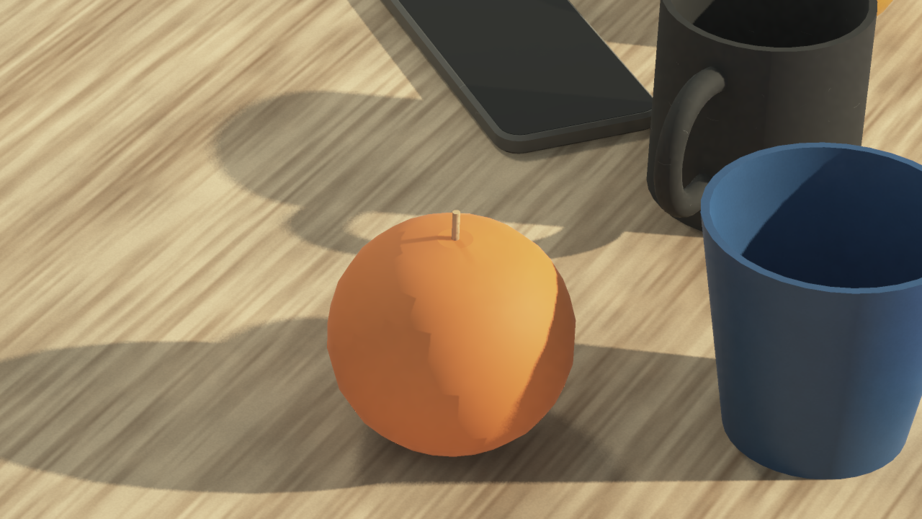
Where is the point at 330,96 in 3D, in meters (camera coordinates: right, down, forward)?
(-0.050, -0.063, 1.299)

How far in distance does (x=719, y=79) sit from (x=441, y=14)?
0.610 ft

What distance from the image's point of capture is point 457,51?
131.5 centimetres

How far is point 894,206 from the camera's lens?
1.122 metres

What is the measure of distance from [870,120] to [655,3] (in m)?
0.118

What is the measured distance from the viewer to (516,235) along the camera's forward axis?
1.095m

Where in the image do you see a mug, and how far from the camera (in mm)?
(751, 86), 1188 mm

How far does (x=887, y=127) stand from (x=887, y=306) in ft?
0.819

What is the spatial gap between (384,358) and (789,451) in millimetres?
140

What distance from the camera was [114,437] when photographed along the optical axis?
1.113 meters

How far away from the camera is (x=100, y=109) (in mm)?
1285

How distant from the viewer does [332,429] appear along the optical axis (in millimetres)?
1120

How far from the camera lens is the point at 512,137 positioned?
1.264 meters

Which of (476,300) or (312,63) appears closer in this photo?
(476,300)

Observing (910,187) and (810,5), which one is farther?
(810,5)

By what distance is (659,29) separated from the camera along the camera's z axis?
121.7cm

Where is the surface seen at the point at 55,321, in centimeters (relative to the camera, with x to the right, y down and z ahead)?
(-14.1, 2.1, 116.7)

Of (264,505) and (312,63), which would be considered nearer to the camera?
(264,505)
